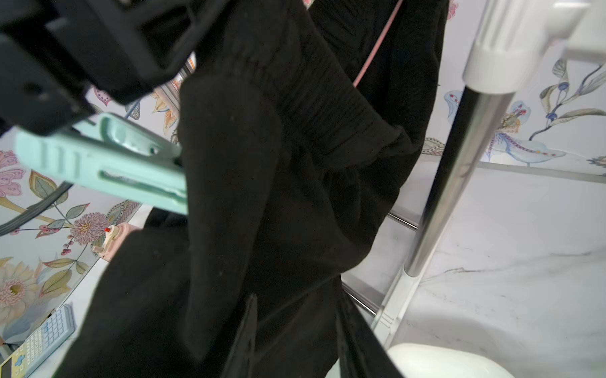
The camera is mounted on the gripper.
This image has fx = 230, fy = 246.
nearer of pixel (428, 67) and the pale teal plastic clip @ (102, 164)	pale teal plastic clip @ (102, 164)
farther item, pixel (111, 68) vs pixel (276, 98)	pixel (276, 98)
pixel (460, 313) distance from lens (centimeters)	36.2
